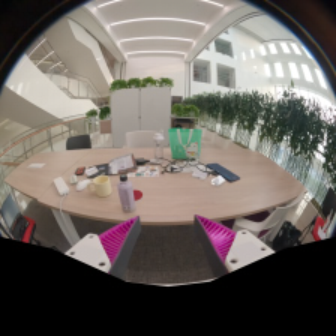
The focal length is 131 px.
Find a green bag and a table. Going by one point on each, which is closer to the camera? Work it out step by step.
Green bag: pixel (185, 143), depth ≈ 105.8 cm
Table: pixel (225, 192), depth ≈ 69.2 cm
Depths: 69.2 < 105.8
Answer: table
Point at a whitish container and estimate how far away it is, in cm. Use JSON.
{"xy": [102, 185], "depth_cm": 59.1}
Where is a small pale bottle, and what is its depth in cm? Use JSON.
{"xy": [124, 188], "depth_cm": 48.7}
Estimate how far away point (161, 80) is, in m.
2.881
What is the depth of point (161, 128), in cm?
330.2
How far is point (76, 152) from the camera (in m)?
1.294
